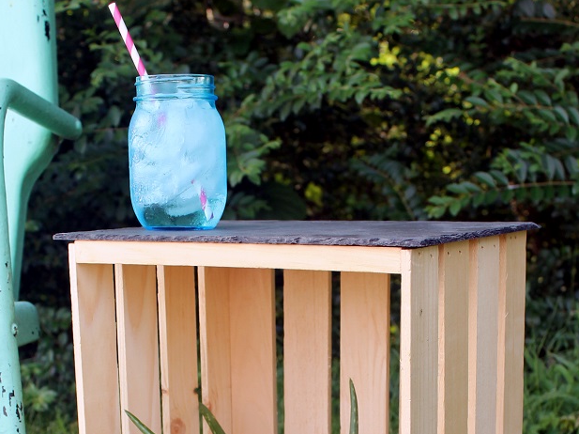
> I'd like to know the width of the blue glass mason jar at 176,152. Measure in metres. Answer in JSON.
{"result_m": 0.086}
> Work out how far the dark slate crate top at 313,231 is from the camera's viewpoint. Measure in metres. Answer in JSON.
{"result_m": 1.314}
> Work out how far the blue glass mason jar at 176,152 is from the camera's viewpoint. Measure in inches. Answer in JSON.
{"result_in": 52.9}
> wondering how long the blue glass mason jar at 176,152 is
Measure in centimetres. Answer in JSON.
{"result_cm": 13.3}
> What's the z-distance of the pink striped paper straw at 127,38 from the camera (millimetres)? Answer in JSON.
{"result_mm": 1359}
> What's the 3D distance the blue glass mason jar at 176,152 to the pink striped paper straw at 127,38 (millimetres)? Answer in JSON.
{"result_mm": 114}
